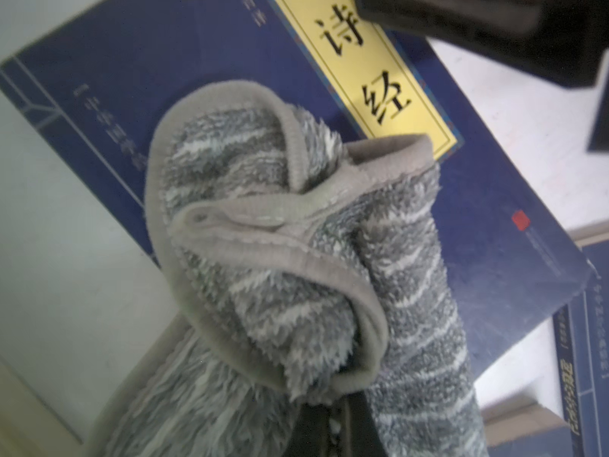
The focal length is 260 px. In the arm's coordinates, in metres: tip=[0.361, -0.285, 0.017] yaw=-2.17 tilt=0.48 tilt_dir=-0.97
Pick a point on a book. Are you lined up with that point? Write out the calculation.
Book: at (489, 221)
Where the gripper would land: (337, 369)
Offset right in the picture ≈ 0.064 m
Offset up in the picture ≈ 0.052 m
Picture right, in the arm's axes = (cos(yaw), sin(yaw)) = (cos(-2.17), sin(-2.17)) = (-0.564, -0.826)
Picture up, in the arm's axes = (-sin(yaw), cos(yaw)) = (0.826, -0.564)
Move = offset right · picture right + offset up · picture up = 0.064 · (-0.564, -0.826) + 0.052 · (0.826, -0.564) = (0.007, -0.082) m
New position = tip + move = (0.361, -0.285) + (0.007, -0.082) = (0.368, -0.367) m
Distance to move = √(0.007² + (-0.082)²) = 0.082 m
Lined up (within 0.02 m)? 0.082 ≥ 0.02, so no
